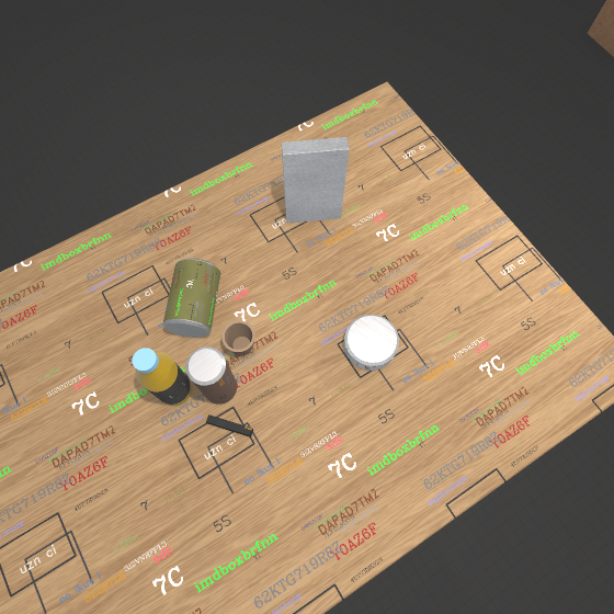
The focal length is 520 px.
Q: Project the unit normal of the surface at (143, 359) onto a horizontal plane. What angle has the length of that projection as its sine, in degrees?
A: ~0°
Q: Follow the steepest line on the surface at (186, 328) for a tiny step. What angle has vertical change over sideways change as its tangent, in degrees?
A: ~89°
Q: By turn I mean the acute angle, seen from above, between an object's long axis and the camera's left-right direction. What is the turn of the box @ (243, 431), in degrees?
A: ~17°
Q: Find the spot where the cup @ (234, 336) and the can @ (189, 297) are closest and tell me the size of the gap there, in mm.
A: ~23 millimetres
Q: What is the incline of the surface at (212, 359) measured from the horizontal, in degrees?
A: ~0°
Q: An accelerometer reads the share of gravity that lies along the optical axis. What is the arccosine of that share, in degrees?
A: ~22°
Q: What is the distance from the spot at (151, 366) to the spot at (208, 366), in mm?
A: ~74 millimetres
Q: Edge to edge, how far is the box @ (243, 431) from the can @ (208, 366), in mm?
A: ~20 millimetres
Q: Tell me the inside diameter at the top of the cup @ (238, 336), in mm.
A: ~43 millimetres
